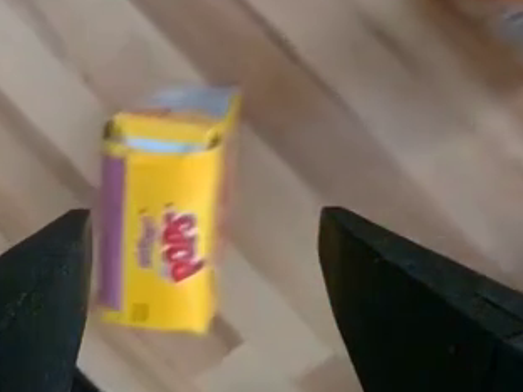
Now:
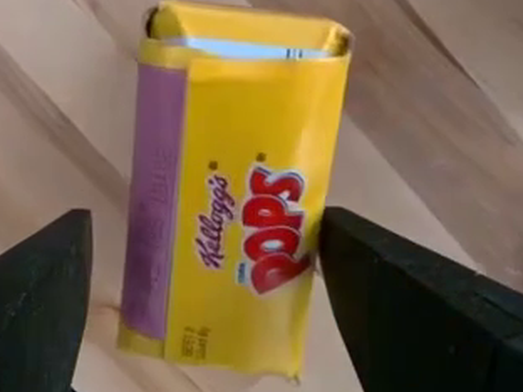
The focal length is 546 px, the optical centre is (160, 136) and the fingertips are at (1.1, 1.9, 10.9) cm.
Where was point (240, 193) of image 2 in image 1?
[159, 225]
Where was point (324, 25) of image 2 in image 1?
[205, 130]
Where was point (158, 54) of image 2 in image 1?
[110, 148]
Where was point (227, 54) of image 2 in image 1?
[149, 149]
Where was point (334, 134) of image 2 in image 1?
[213, 191]
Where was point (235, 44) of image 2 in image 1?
[154, 142]
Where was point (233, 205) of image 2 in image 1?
[155, 232]
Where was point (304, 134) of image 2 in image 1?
[194, 192]
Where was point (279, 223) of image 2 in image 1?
[183, 241]
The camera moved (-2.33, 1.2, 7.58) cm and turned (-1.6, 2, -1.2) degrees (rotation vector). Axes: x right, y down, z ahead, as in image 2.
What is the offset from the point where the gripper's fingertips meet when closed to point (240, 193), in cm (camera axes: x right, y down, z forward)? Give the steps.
Match in image 1: (159, 225)
Lens distortion: small
Corrected for the turn = (159, 225) rotated by (1.6, -2, 1.2) degrees = (138, 209)
Disparity in x = 138 - 240 = -102 px
Pixels from centre = 138 - 160 = -22 px
Depth = (focal length · move right - pixels from centre · move ahead) / disparity = (546 · (-2.33) - (-22) · 7.58) / (-102) = (-1272.18 - (-166.76)) / (-102) = -1105.42 / (-102) = 10.8 cm
Right of the camera = (x - centre x) · depth / focal length = (240 - 160) · 10.8 / 546 = 1.6 cm
Down from the camera = (y - centre y) · depth / focal length = (193 - 136) · 10.8 / 546 = 1.1 cm
From the fingertips = (right, down, depth) - fingertips = (1.6, 1.1, 10.8) - (1.1, 1.9, 10.9) = (0.5, -0.8, -0.1) cm
If I closed now, would that point be between the fingertips? yes
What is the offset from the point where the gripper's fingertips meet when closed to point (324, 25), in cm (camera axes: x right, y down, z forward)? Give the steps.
Match in image 1: (205, 130)
Lens distortion: small
Corrected for the turn = (205, 130) rotated by (1.6, -2, 1.2) degrees = (186, 116)
Disparity in x = 186 - 324 = -138 px
Pixels from centre = 186 - 160 = 26 px
Depth = (focal length · move right - pixels from centre · move ahead) / disparity = (546 · (-2.33) - 26 · 7.58) / (-138) = (-1272.18 - 197.08) / (-138) = -1469.26 / (-138) = 10.6 cm
Right of the camera = (x - centre x) · depth / focal length = (324 - 160) · 10.6 / 546 = 3.2 cm
Down from the camera = (y - centre y) · depth / focal length = (25 - 136) · 10.6 / 546 = -2.2 cm
From the fingertips = (right, down, depth) - fingertips = (3.2, -2.2, 10.6) - (1.1, 1.9, 10.9) = (2.1, -4.1, -0.3) cm
If I closed now, would that point be between the fingertips? no
